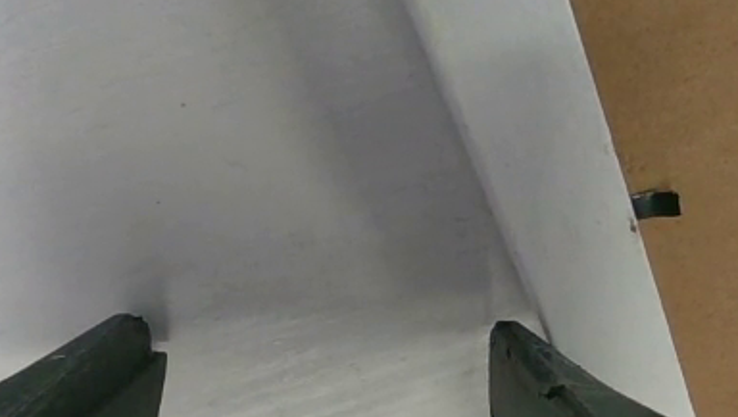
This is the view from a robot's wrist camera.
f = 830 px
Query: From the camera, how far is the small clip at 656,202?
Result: 148 millimeters
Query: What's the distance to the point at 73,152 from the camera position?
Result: 131 millimeters
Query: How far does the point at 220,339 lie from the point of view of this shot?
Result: 153 millimeters
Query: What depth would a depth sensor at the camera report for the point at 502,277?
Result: 153 millimeters
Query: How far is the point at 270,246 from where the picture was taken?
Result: 144 millimeters
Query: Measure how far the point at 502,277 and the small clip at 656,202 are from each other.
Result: 30 millimeters
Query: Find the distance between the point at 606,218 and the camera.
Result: 146 millimeters
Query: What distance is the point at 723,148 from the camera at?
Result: 144 millimeters
